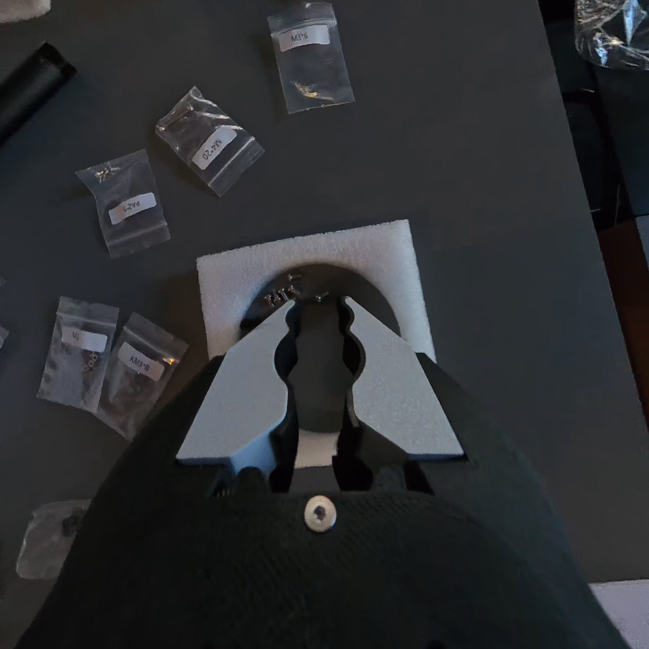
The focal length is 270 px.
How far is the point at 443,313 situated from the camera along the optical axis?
0.151 meters

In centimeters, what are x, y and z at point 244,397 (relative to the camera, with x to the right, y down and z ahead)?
(-2.3, 2.1, 7.9)

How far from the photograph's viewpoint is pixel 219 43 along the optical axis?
172 millimetres

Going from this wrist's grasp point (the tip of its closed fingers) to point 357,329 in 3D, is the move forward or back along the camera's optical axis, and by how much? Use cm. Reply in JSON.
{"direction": "back", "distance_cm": 4.5}

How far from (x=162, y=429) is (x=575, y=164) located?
0.230 m

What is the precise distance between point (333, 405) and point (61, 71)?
26.3cm

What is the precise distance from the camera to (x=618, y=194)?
0.496 ft

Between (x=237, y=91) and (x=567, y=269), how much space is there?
220 millimetres

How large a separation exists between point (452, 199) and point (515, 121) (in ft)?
0.190

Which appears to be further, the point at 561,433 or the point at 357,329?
the point at 561,433

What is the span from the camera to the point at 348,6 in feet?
0.551

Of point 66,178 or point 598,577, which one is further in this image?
point 66,178

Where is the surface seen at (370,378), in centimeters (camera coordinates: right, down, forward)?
(1.5, 1.7, 8.5)

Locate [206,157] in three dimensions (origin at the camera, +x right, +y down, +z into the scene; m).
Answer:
(-0.072, -0.101, 0.165)

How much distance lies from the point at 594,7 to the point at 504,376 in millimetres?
209

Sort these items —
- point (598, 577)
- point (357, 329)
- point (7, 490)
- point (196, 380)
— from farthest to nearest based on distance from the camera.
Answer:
point (7, 490) > point (598, 577) > point (357, 329) > point (196, 380)

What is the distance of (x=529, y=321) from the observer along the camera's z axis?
0.485 feet

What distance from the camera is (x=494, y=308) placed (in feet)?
0.490

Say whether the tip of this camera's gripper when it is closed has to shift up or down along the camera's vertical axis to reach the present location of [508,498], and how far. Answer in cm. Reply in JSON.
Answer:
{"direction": "down", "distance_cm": 4.9}

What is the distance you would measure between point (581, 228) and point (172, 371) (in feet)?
0.796

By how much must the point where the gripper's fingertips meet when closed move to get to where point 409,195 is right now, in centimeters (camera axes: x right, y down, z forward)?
(5.1, -6.1, 0.4)

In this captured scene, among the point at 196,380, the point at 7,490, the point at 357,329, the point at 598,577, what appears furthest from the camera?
the point at 7,490

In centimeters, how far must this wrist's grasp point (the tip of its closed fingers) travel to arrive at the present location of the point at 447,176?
10.2

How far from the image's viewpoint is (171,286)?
16.2 centimetres

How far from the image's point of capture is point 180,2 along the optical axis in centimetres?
17.6

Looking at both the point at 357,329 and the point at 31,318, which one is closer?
the point at 357,329

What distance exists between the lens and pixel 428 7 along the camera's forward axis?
0.164 metres
